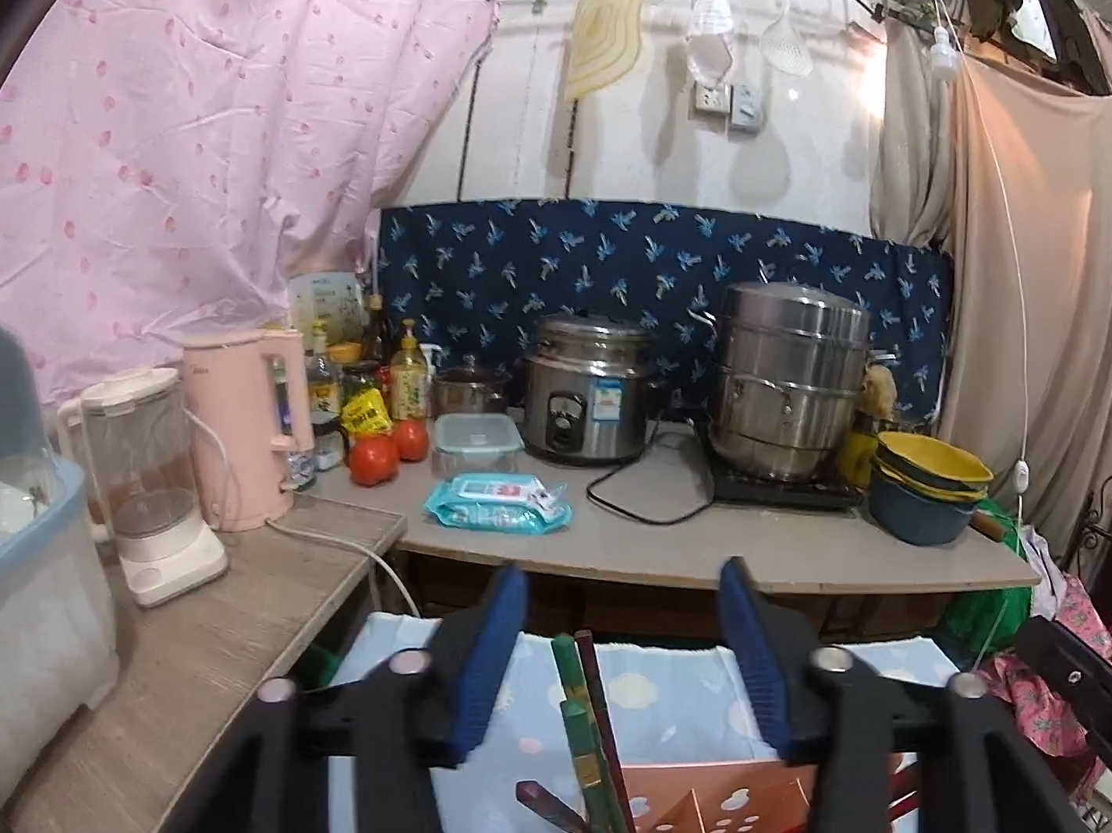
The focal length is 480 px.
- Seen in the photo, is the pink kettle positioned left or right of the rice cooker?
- left
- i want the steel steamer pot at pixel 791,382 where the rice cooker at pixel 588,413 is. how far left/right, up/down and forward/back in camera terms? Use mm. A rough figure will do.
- 331 mm left / 46 mm down / 101 mm forward
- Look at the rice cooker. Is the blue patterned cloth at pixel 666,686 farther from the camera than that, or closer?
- closer
